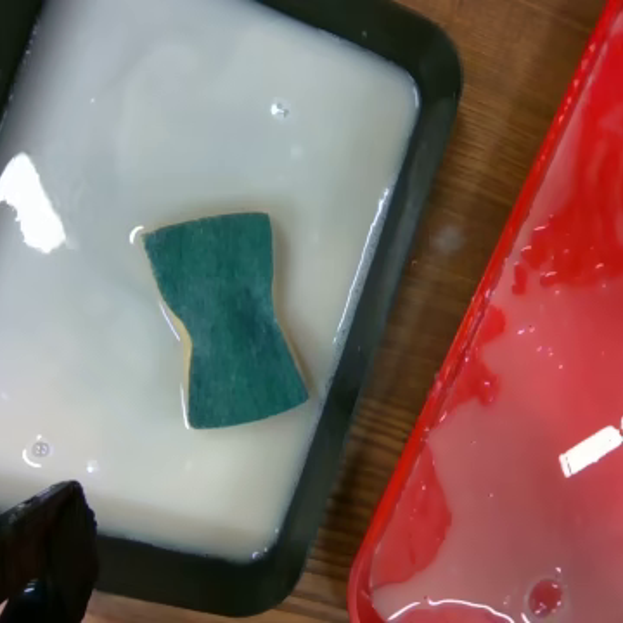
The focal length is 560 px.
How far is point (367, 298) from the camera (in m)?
0.28
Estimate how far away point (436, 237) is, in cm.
28.6
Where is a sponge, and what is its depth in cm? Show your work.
Location: (210, 253)
Edges: (204, 218), (247, 421)
Span in pixels = √((247 − 204)² + (421 − 218)²) = 208 px
True span ≈ 9.7 cm
Depth = focal length × true span / span in pixels = 560 × 9.7 / 208 = 26.1 cm
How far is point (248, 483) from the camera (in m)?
0.27
